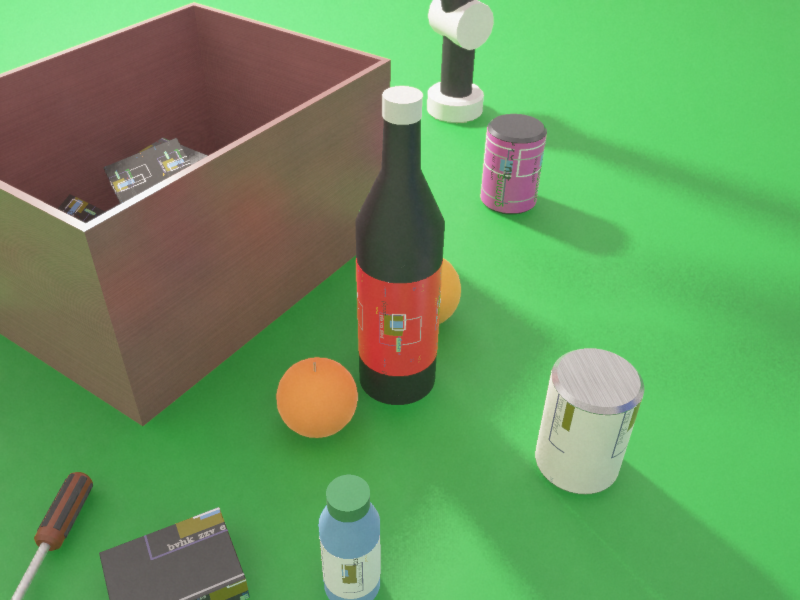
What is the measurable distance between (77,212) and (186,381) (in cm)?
26.0

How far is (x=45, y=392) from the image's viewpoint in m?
0.743

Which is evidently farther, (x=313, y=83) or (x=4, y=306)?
(x=313, y=83)

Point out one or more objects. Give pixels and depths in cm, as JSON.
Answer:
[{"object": "box", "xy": [177, 563], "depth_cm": 57.3}]

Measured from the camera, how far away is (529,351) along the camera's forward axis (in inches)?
31.40

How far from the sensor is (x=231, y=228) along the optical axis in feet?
2.333

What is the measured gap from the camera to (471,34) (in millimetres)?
1107

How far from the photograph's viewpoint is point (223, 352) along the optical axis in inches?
30.44

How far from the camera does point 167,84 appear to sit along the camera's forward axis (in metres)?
0.959

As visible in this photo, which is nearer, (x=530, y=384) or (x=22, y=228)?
(x=22, y=228)

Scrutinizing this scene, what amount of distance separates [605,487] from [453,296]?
0.243 metres

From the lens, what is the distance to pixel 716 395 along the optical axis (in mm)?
754

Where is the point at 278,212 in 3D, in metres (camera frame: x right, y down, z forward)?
(-0.121, -0.087, 0.762)

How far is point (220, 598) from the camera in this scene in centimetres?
56.6

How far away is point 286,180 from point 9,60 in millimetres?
883

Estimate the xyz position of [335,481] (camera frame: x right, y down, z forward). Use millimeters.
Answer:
(-45, 125, 528)

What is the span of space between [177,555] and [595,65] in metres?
1.129

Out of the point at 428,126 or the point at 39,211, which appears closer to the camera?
the point at 39,211
